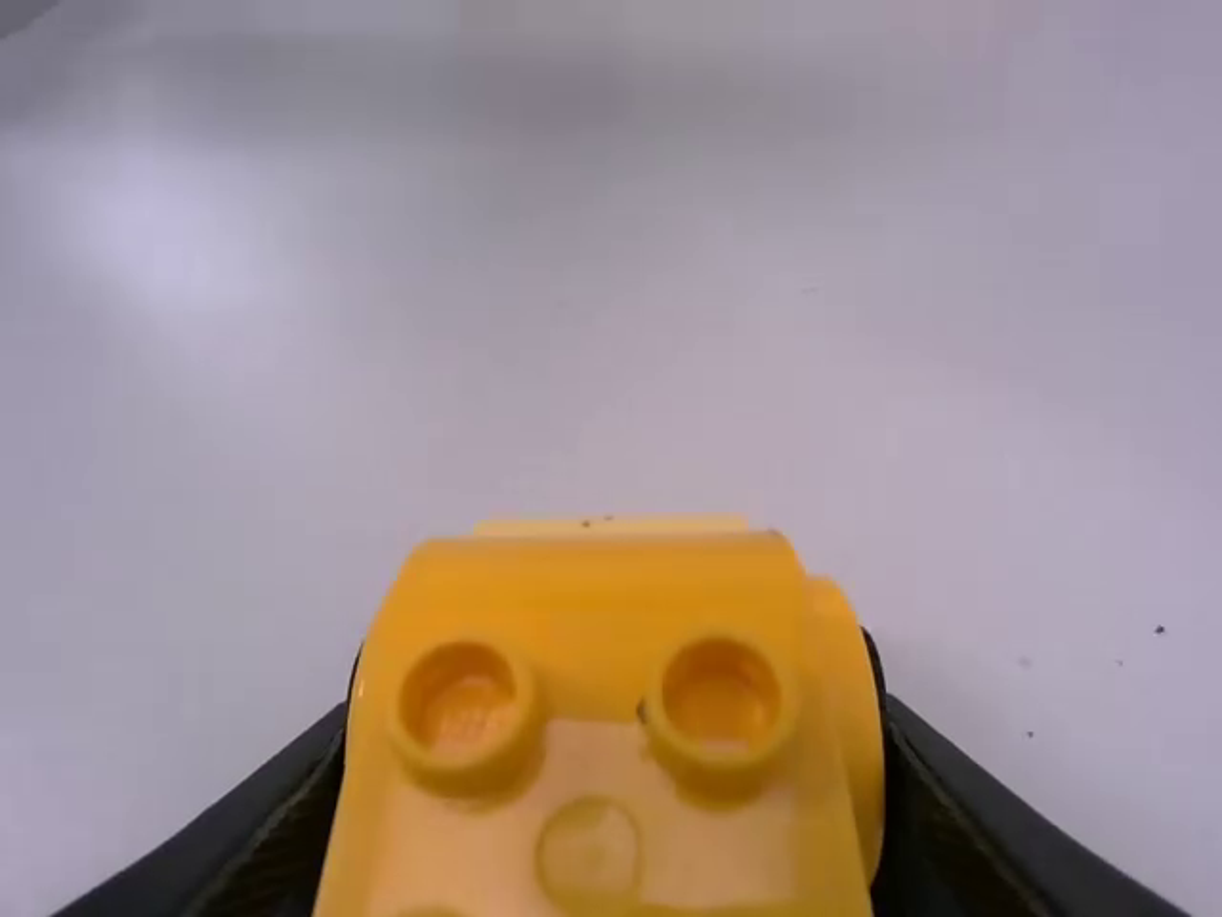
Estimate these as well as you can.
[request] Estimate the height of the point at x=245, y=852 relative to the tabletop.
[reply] 4 cm
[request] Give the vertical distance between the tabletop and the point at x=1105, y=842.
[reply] 0 cm
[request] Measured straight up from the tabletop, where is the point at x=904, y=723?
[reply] 3 cm
